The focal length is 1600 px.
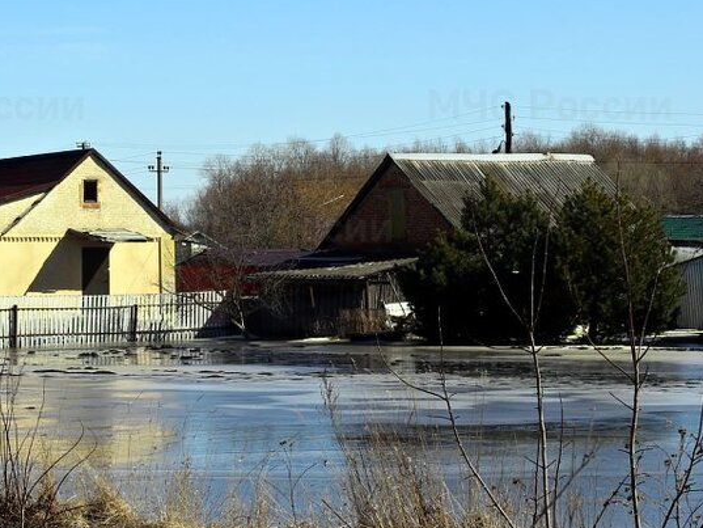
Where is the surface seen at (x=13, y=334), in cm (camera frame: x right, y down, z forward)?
(-1014, 212, 4775)

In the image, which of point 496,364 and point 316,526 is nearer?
point 316,526

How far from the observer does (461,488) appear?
13012 millimetres

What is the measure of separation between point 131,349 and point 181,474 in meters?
34.0

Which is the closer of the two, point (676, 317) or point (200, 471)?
point (200, 471)

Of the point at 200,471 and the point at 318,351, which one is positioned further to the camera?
the point at 318,351

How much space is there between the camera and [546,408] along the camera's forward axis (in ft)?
77.7

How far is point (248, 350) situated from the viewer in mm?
43986

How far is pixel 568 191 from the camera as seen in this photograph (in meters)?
58.6

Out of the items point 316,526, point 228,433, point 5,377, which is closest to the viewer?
point 316,526

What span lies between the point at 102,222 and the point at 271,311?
7.36 meters

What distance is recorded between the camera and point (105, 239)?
177ft

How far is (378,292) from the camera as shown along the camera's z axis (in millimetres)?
51417

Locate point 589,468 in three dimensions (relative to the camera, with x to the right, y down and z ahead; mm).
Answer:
(2253, 1931, 15173)

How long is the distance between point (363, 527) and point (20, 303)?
138 ft

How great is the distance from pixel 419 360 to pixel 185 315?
726 inches

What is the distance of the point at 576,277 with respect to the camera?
143 ft

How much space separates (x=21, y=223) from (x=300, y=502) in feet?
136

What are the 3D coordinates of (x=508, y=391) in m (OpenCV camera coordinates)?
(2.62, 2.12, 26.76)

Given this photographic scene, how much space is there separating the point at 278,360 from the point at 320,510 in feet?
88.0

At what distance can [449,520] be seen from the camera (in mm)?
9399

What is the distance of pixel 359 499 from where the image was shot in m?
9.75

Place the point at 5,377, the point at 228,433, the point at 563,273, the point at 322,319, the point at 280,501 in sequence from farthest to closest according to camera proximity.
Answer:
the point at 322,319 → the point at 563,273 → the point at 5,377 → the point at 228,433 → the point at 280,501
